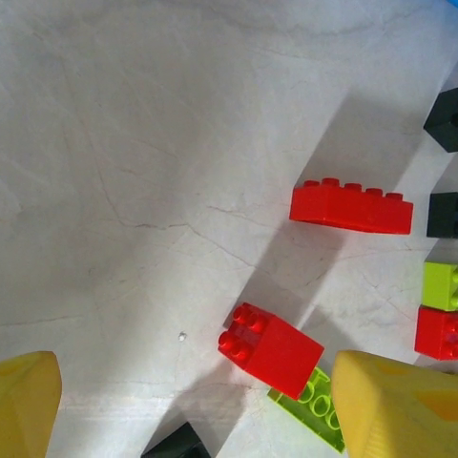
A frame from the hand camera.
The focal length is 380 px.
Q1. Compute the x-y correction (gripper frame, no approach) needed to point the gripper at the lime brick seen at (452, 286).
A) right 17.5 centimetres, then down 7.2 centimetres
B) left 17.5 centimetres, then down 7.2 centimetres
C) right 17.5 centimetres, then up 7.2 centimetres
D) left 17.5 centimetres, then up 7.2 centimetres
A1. A

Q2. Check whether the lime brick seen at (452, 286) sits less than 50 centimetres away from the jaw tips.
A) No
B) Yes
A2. B

